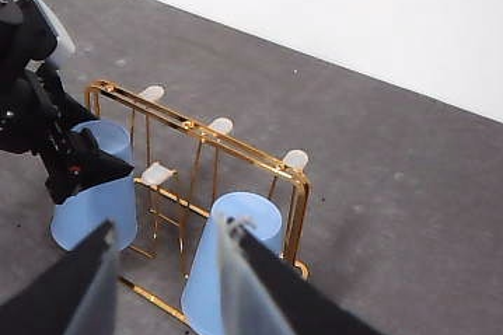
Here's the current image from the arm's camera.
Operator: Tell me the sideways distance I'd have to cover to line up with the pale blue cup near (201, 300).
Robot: 1.8 centimeters right or so.
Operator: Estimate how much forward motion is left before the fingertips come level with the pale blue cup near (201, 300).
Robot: I'd say 30.3 centimeters.
